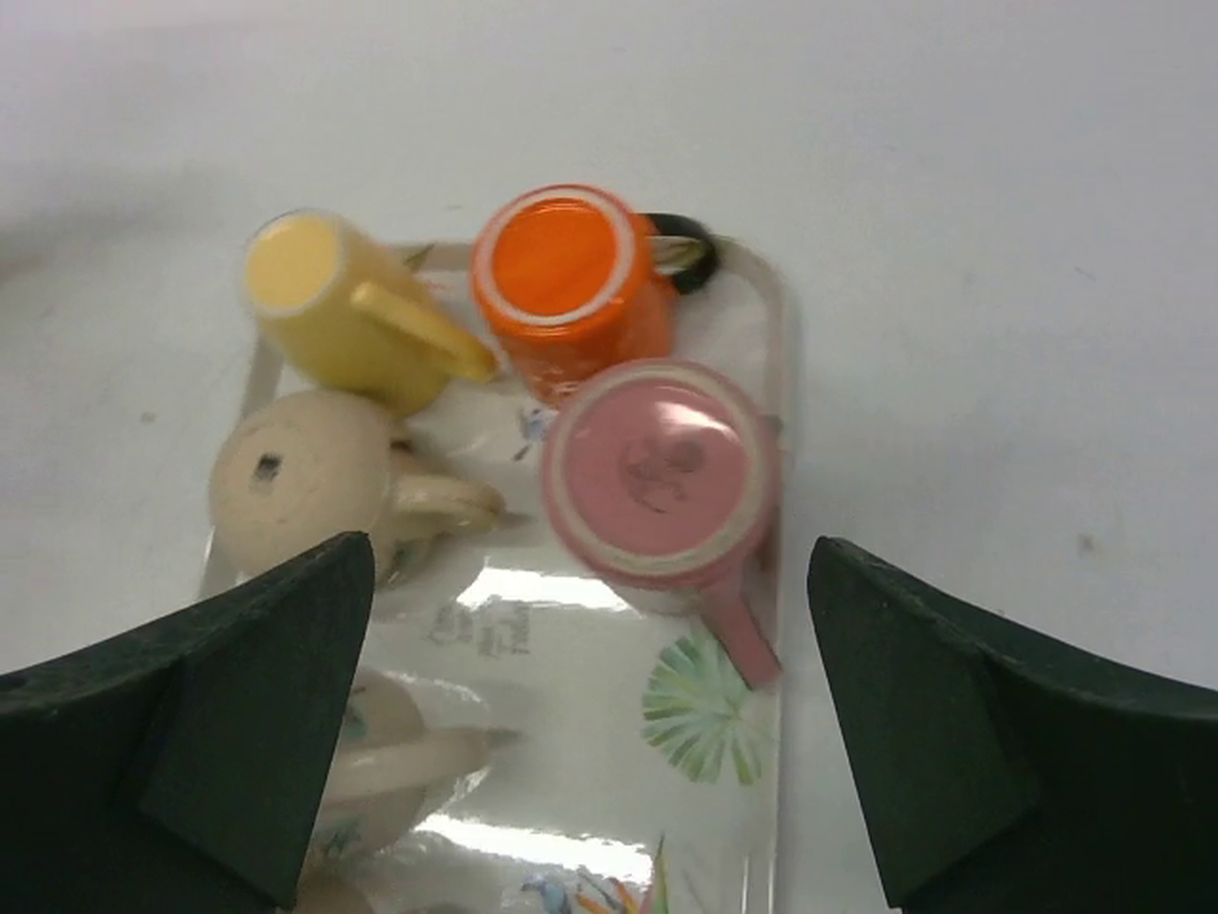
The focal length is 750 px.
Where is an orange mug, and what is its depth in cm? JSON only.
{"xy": [573, 294], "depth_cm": 32.6}
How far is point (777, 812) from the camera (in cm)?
33.3
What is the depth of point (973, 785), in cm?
8.4
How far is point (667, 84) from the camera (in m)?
0.452
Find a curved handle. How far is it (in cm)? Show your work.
Position in the image: (463, 357)
Edge pixels: (358, 284), (493, 376)
Apparent size = √((493 - 358)² + (376 - 284)²) = 163 px
Real size ≈ 8.4 cm
Depth = focal length × real size / apparent size = 750 × 8.4 / 163 = 38.7 cm
